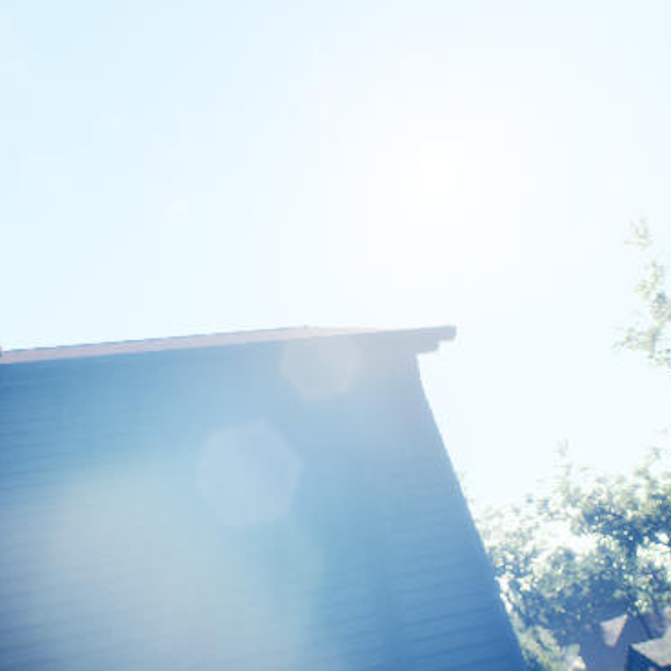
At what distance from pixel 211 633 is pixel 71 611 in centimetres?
140

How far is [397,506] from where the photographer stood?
22.0 feet

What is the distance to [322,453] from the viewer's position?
22.7ft

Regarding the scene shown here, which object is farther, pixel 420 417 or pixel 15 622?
pixel 420 417

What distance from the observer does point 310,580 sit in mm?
5927

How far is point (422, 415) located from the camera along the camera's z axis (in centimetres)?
750

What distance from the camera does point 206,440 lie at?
6.72m

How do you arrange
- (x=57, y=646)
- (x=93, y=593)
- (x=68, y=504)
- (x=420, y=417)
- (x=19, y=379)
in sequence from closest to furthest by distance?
(x=57, y=646), (x=93, y=593), (x=68, y=504), (x=19, y=379), (x=420, y=417)

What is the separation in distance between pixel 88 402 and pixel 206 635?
3.06 m

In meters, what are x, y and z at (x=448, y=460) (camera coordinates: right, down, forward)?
(1.35, 1.58, 7.07)

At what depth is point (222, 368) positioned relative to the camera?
23.9 ft

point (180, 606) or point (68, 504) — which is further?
point (68, 504)

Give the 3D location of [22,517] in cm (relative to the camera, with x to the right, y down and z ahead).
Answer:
(-332, 195, 571)

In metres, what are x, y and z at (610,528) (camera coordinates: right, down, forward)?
(16.81, 12.16, 36.04)

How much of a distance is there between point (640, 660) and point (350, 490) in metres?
58.2

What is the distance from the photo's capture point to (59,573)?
544 cm

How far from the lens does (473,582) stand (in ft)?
20.6

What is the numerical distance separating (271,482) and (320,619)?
1600mm

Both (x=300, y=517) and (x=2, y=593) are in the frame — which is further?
(x=300, y=517)

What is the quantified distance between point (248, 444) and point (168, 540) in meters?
1.47

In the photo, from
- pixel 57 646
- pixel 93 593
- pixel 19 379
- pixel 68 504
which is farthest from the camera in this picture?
pixel 19 379

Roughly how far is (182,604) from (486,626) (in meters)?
3.23

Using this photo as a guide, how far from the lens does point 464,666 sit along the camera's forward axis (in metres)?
5.71
